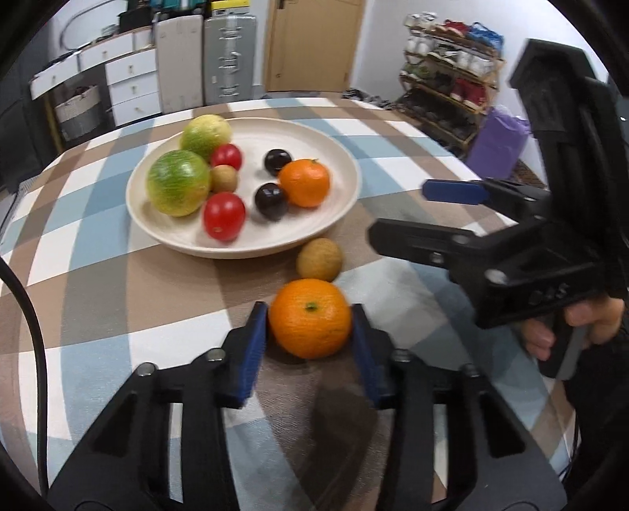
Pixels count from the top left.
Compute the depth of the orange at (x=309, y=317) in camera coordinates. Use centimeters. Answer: ~10.6cm.
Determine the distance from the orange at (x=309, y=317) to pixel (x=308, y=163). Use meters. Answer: ~0.137m.
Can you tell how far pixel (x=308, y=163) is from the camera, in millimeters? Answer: ~197mm.
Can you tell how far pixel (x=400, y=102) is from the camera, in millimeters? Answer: ~1648mm.
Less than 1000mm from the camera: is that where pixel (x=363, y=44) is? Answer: No.
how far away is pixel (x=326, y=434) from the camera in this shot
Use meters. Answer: ~0.104m.
